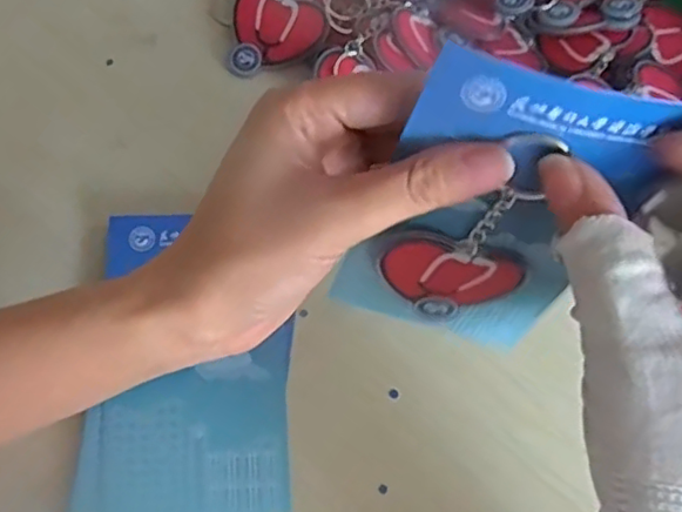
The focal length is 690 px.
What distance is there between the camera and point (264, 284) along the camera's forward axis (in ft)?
0.706

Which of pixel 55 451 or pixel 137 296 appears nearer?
pixel 137 296

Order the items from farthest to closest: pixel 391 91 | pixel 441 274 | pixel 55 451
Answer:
pixel 55 451 → pixel 441 274 → pixel 391 91

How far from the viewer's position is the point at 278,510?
0.294 metres

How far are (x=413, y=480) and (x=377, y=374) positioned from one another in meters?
0.048

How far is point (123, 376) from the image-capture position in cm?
23.6

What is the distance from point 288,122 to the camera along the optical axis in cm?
22.0

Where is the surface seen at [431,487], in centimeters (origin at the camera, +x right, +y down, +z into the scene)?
(3.8, 10.1, 31.4)

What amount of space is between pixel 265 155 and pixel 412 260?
68 mm

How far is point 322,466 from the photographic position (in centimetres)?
31.3

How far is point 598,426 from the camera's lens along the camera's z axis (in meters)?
0.205

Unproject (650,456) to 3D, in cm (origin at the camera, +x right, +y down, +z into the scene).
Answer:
(7.9, 5.1, 19.2)

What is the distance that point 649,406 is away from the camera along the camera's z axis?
19.1 cm

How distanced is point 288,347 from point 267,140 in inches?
4.78

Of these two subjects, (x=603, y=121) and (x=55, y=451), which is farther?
(x=55, y=451)

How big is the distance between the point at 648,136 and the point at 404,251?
8.5cm

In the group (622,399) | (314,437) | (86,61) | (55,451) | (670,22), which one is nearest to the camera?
(622,399)

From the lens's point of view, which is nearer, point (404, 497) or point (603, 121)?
point (603, 121)

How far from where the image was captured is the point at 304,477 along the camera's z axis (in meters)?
0.310

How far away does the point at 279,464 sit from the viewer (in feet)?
0.980

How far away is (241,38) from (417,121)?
0.185m

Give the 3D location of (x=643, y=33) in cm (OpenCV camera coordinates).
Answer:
(16.0, -11.9, 38.5)

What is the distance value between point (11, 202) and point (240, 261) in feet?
0.558
